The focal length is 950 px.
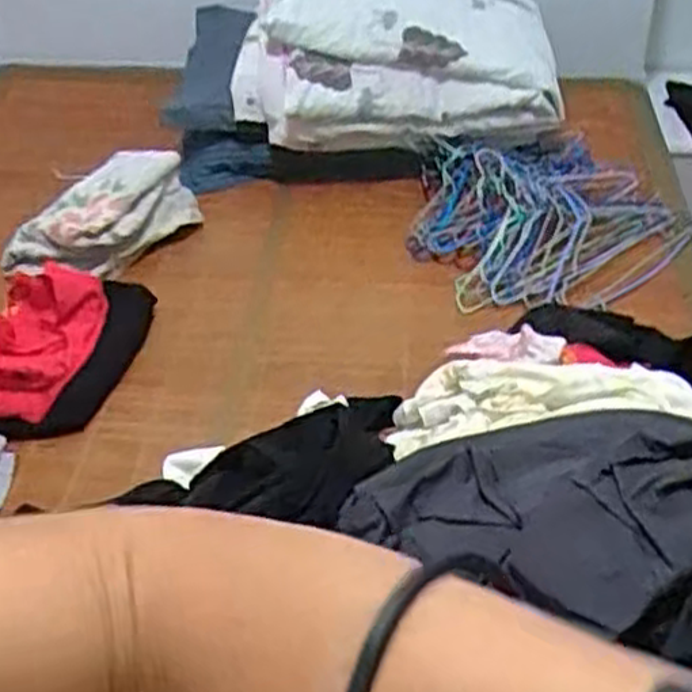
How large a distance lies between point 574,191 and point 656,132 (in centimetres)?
46.2

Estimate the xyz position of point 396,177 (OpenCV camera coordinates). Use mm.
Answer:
(97, -323, 1799)

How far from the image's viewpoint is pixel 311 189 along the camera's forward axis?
1806 millimetres

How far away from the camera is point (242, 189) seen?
1.788m

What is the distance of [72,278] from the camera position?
132.7cm

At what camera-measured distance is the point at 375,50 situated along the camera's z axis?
176.6 cm

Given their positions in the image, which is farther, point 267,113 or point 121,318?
point 267,113

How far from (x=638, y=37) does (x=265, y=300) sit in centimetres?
130.9

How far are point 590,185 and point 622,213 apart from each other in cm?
10.6

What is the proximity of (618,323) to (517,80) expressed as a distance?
0.551 meters

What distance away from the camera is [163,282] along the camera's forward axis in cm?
150.1

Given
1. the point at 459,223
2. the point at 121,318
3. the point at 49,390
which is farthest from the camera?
the point at 459,223

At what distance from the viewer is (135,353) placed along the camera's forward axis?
136.7 cm

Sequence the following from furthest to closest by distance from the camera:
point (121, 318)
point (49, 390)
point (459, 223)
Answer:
point (459, 223) → point (121, 318) → point (49, 390)

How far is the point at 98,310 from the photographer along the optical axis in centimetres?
133.7

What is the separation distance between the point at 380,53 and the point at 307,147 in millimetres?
224

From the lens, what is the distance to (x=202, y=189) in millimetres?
1777

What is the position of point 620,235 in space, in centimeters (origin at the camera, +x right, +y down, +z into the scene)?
(48.0, -19.3, 164.8)

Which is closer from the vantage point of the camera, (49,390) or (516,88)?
(49,390)

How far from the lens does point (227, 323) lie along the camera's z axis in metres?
1.444

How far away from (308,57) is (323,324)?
1.896ft

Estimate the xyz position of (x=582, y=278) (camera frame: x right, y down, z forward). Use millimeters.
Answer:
(393, -112, 1569)
